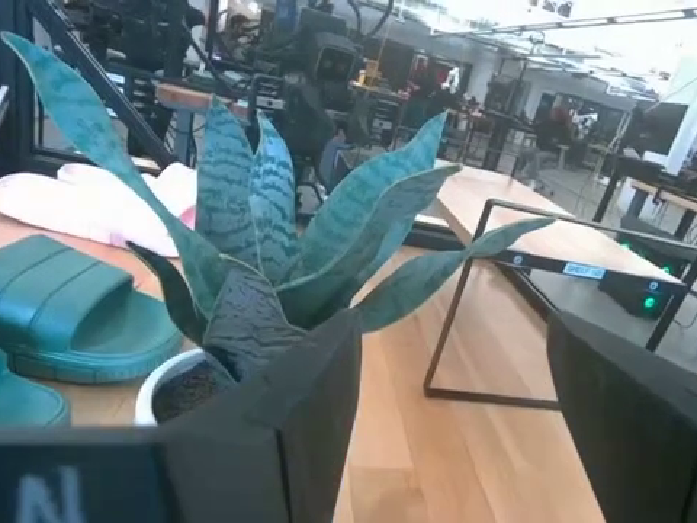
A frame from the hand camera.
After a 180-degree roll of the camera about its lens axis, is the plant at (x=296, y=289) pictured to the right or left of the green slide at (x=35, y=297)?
left

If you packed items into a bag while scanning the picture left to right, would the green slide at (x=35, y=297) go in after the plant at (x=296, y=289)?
no

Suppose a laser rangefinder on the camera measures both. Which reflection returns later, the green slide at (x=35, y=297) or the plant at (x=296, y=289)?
the green slide

